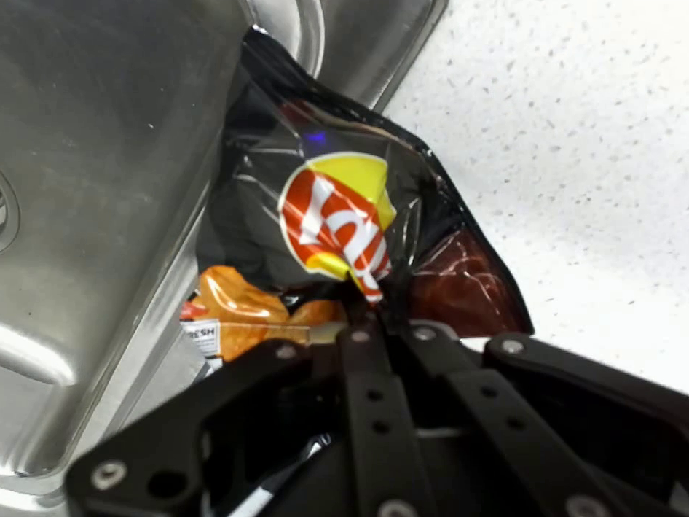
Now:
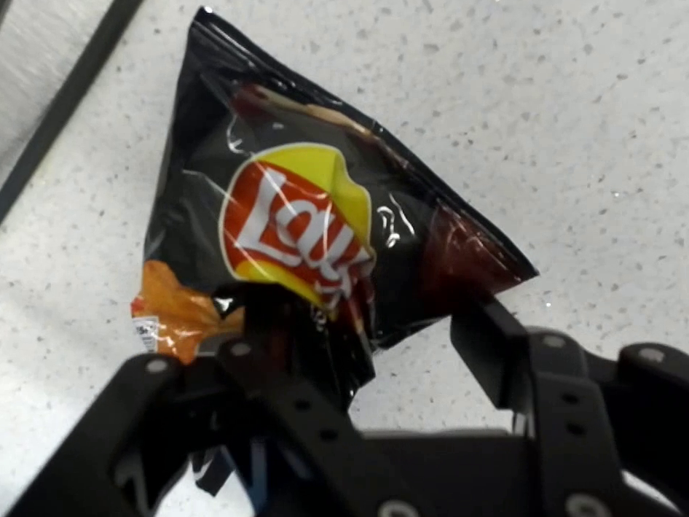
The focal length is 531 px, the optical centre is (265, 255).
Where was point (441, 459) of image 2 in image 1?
on the gripper
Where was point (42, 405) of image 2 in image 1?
hidden
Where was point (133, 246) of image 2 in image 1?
hidden
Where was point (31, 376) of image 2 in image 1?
hidden
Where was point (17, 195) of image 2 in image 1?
hidden
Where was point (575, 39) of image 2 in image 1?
[659, 127]
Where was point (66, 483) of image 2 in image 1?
on the gripper
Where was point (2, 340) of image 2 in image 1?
hidden
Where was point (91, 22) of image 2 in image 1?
hidden
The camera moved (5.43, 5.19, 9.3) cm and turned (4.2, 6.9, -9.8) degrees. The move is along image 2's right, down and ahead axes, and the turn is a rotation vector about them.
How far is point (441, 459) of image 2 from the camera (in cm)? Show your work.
In image 1: it moves with the camera, so can't triangulate
Depth ≈ 8.9 cm
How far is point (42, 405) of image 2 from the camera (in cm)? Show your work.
In image 1: hidden, so can't triangulate
Depth ≈ 24.3 cm
